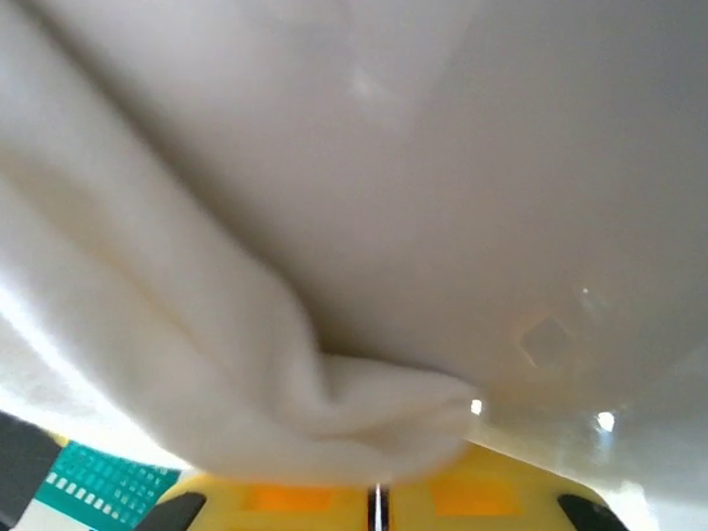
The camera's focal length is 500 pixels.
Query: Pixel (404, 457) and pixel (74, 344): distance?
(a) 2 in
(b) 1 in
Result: a
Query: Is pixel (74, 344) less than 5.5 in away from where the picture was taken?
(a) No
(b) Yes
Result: b
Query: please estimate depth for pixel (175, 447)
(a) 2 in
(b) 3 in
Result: b
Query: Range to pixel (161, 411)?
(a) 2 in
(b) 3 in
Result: b
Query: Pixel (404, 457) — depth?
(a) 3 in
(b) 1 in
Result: a
